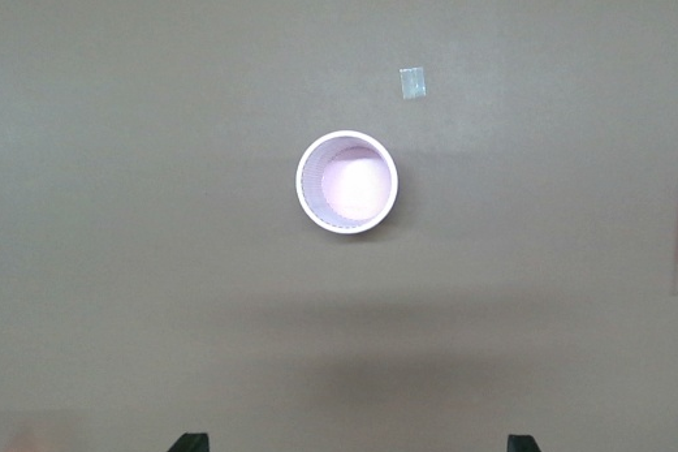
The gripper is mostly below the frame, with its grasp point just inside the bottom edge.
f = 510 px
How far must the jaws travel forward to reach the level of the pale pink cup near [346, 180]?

about 15.1in

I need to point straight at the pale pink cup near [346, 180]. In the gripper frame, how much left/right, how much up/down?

1.5in to the left, 4.3in up

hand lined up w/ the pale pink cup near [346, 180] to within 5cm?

no

